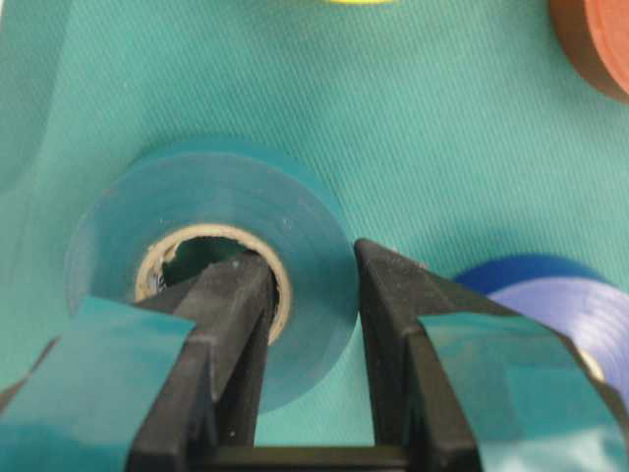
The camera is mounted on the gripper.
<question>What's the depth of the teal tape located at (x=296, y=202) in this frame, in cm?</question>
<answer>14.4</answer>
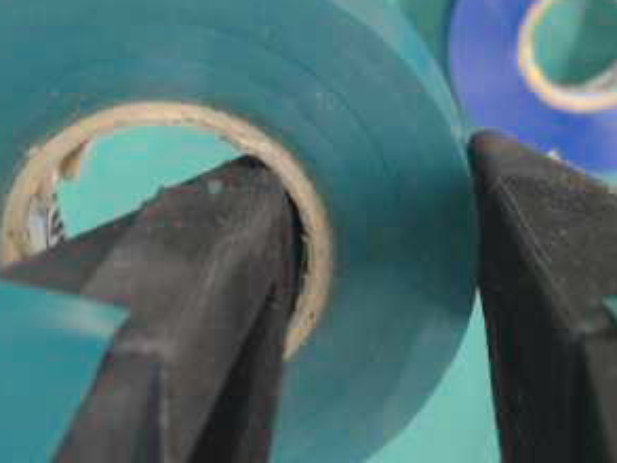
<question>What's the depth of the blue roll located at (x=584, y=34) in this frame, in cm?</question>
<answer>37.8</answer>
